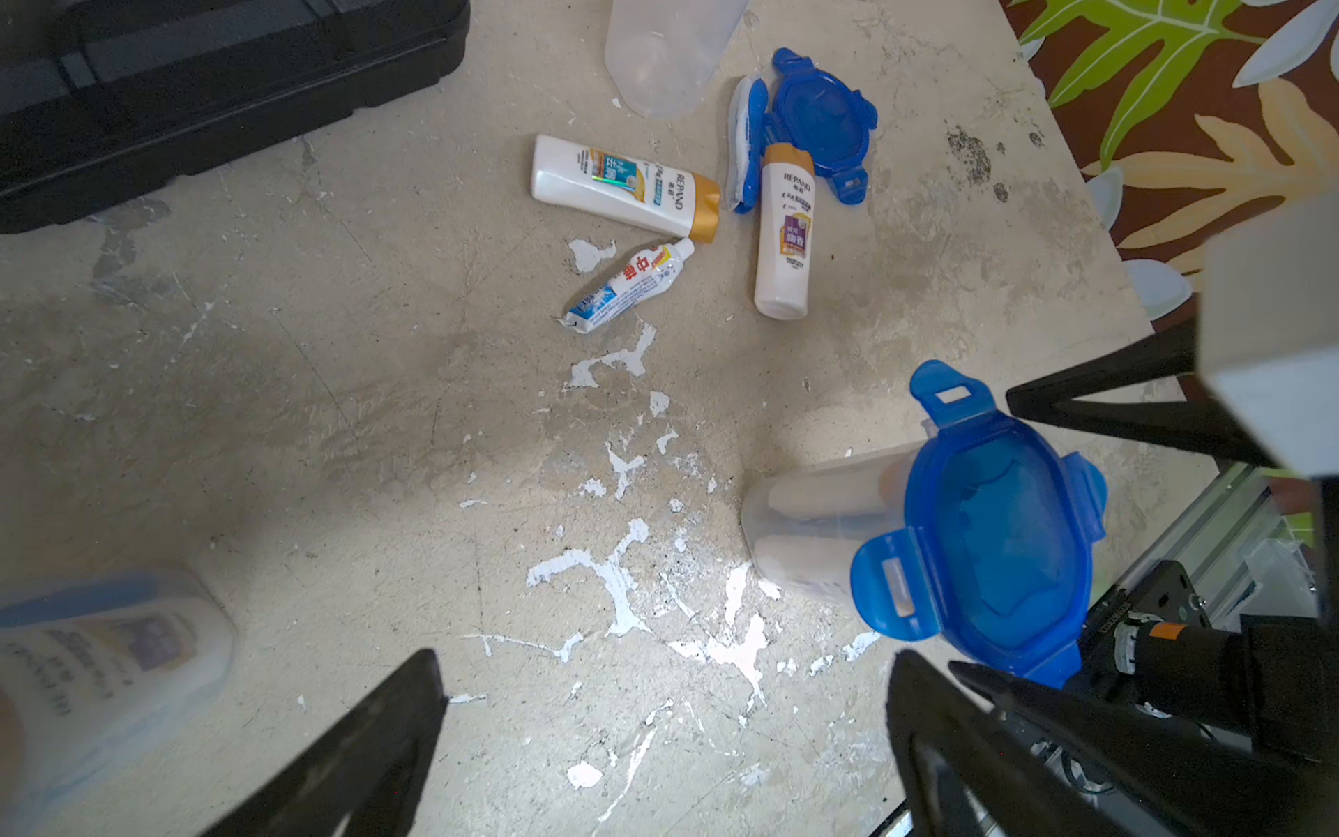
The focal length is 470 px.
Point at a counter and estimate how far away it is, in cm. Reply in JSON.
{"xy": [291, 434], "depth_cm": 22.8}
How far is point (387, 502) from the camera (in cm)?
23.5
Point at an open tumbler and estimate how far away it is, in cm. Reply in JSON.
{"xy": [666, 49], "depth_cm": 29.0}
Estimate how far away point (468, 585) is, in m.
0.241
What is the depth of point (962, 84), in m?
0.455
